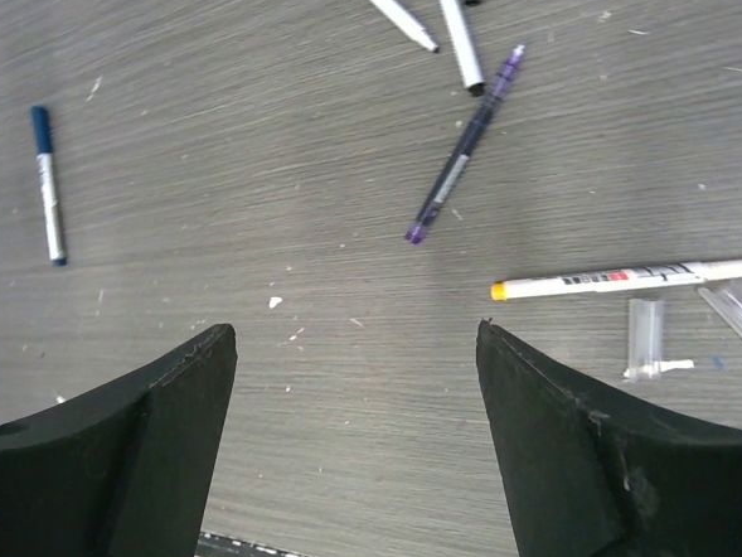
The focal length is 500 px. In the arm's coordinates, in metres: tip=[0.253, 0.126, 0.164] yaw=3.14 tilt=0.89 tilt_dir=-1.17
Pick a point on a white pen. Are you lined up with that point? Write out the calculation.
White pen: at (413, 33)
Spot straight below the gripper: (470, 284)
Gap right in the image: about -0.030 m
Gap up in the image: about 0.143 m
Image right, in the arm's axes = (cos(yaw), sin(yaw)) = (cos(3.14), sin(3.14)) = (-1.000, 0.002)
Image up, in the arm's axes = (-sin(yaw), cos(yaw)) = (-0.002, -1.000)
Move = gap right * image right + gap up * image up = -0.030 * (-1.000, 0.002) + 0.143 * (-0.002, -1.000) = (0.030, -0.143) m
Goal = tip + move = (0.253, 0.126) + (0.030, -0.143) = (0.283, -0.017) m
Length of the move = sqrt(0.030^2 + (-0.143)^2) = 0.146 m
Lined up (within 0.02 m)? 0.146 >= 0.02, so no
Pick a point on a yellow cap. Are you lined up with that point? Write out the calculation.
Yellow cap: at (498, 289)
Spot straight below the gripper: (470, 284)
Gap right in the image: about 0.018 m
Gap up in the image: about 0.000 m
Image right, in the arm's axes = (cos(yaw), sin(yaw)) = (cos(3.14), sin(3.14)) = (-1.000, 0.002)
Image up, in the arm's axes = (-sin(yaw), cos(yaw)) = (-0.002, -1.000)
Move = gap right * image right + gap up * image up = 0.018 * (-1.000, 0.002) + 0.000 * (-0.002, -1.000) = (-0.018, 0.000) m
Goal = tip + move = (0.253, 0.126) + (-0.018, 0.000) = (0.235, 0.126) m
Length of the move = sqrt((-0.018)^2 + 0.000^2) = 0.018 m
Lined up (within 0.02 m)? 0.018 < 0.02, so yes
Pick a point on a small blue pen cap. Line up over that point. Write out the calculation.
Small blue pen cap: at (39, 112)
Spot straight below the gripper: (470, 284)
Gap right in the image: about -0.373 m
Gap up in the image: about 0.136 m
Image right, in the arm's axes = (cos(yaw), sin(yaw)) = (cos(3.14), sin(3.14)) = (-1.000, 0.002)
Image up, in the arm's axes = (-sin(yaw), cos(yaw)) = (-0.002, -1.000)
Move = gap right * image right + gap up * image up = -0.373 * (-1.000, 0.002) + 0.136 * (-0.002, -1.000) = (0.373, -0.137) m
Goal = tip + move = (0.253, 0.126) + (0.373, -0.137) = (0.626, -0.011) m
Length of the move = sqrt(0.373^2 + (-0.137)^2) = 0.397 m
Already lined up (within 0.02 m)? 0.397 >= 0.02, so no
